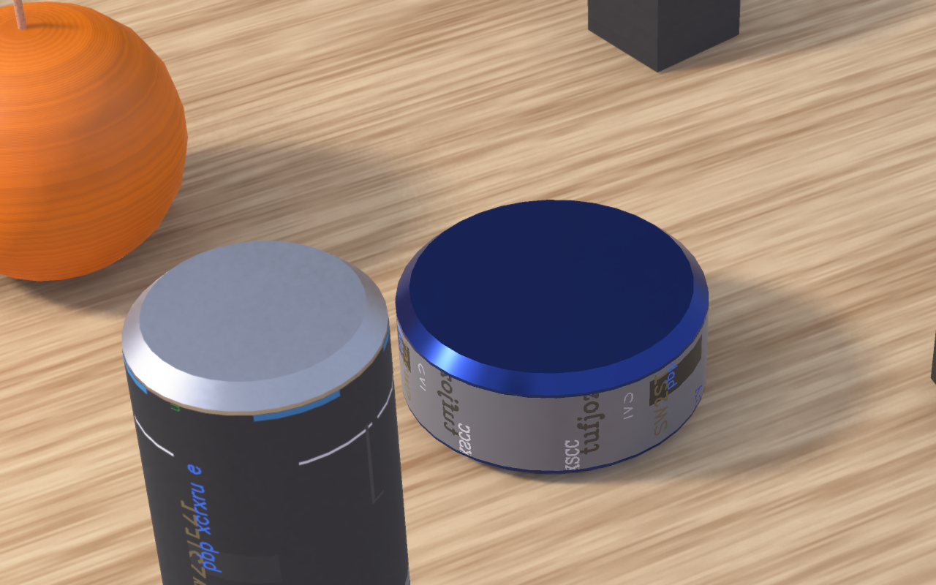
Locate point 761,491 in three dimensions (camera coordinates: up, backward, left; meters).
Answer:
(-0.052, -0.595, -0.077)

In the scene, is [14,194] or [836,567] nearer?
[836,567]

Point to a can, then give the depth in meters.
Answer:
[553, 336], 0.594 meters

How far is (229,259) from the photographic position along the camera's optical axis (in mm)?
461

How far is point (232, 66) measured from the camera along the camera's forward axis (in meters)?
0.773

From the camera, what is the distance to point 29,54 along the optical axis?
0.638 m

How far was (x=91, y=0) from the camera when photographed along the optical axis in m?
0.812

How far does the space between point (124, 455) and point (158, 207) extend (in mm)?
82

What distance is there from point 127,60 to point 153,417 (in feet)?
0.756

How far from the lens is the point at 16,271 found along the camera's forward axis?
656 millimetres

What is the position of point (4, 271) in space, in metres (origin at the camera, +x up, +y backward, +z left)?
(0.006, -0.658, 0.134)

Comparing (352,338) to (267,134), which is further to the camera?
(267,134)

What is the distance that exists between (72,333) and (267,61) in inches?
6.03

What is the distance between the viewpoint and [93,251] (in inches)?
25.65

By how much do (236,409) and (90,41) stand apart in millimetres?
245

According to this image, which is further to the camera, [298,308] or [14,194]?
[14,194]

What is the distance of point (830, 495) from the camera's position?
59.3cm

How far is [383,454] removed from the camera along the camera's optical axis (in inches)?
17.99
